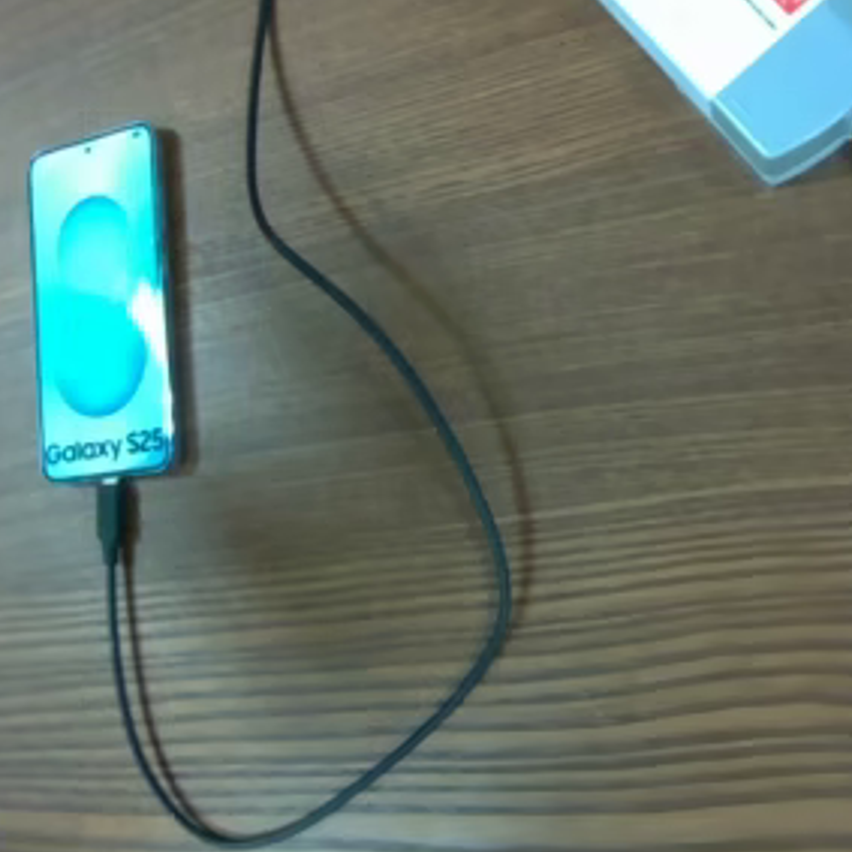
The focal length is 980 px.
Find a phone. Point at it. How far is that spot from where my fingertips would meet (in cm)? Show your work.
Where the fingertips would meet: pixel (451, 843), depth ~ 9.5 cm
Phone: pixel (97, 251), depth ~ 41.2 cm
Ahead = object depth - fingertip depth = 41.2 - 9.5 = 31.7 cm
Right of the fingertips ~ -15.0 cm
Down from the fingertips ~ -13.4 cm
Distance = sqrt(ahead**2 + right**2 + down**2) = sqrt(31.7**2 + (-15.0)**2 + (-13.4)**2) = 37.5 cm
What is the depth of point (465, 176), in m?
0.361
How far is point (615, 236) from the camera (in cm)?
33.9
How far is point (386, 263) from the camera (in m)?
0.371
